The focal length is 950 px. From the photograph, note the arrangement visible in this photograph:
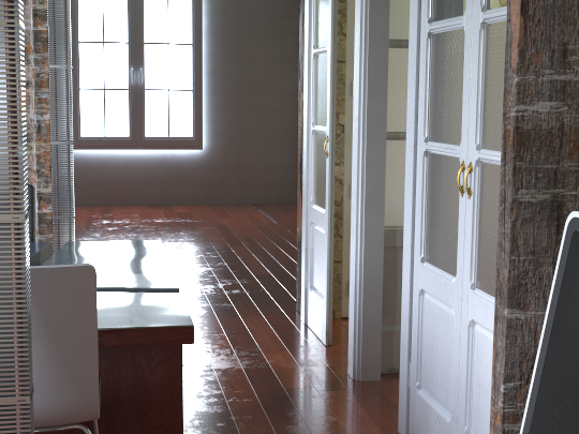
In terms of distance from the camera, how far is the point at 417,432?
143 inches

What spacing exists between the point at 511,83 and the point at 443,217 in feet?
4.28

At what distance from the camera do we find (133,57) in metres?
11.3

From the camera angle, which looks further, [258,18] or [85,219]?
[258,18]

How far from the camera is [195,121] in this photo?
37.9 feet

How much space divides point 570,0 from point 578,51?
113 mm

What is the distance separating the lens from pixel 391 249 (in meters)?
4.59

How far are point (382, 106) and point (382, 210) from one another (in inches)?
19.0

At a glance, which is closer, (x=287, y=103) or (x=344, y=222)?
(x=344, y=222)

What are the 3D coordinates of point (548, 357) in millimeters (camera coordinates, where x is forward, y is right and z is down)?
(1094, 299, 162)

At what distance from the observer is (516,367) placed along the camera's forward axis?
2.17 meters

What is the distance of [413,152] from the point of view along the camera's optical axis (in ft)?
11.8

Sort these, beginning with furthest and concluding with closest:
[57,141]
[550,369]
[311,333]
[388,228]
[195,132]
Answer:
1. [195,132]
2. [311,333]
3. [57,141]
4. [388,228]
5. [550,369]

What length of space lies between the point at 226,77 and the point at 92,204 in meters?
2.26

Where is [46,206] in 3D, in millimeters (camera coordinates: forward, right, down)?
(5064, -1295, -57)

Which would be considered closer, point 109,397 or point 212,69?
point 109,397

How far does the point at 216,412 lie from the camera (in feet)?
13.3

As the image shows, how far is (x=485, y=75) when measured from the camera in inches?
118

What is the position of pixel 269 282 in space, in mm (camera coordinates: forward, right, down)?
(6912, -145, 477)

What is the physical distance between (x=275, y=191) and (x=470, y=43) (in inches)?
353

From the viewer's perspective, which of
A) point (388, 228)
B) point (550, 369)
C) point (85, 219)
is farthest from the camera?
point (85, 219)

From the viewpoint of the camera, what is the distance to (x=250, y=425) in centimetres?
389

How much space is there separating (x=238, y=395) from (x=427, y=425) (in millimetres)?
1064
